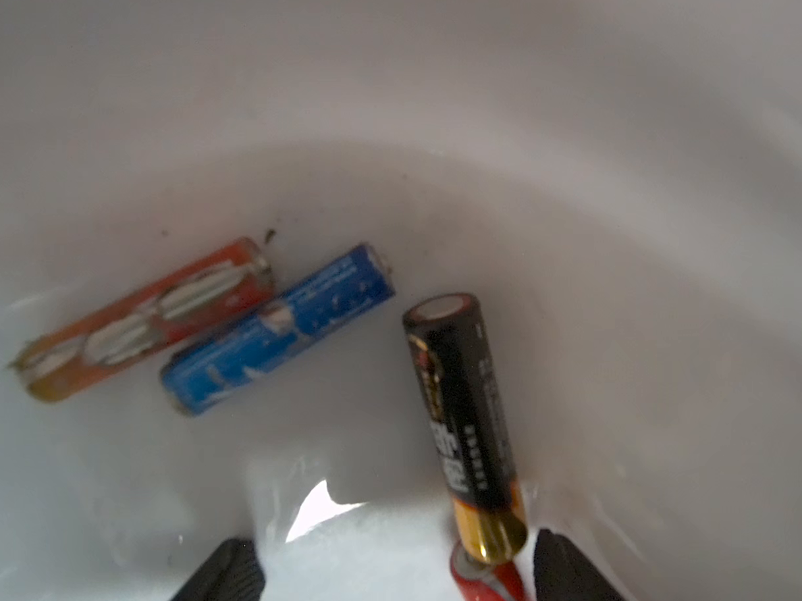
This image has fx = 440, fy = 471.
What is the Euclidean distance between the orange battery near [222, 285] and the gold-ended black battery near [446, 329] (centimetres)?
3.9 centimetres
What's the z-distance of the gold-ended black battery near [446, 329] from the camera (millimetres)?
77 millimetres
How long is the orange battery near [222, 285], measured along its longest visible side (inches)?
1.8 inches
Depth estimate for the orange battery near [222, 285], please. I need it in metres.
0.076 metres
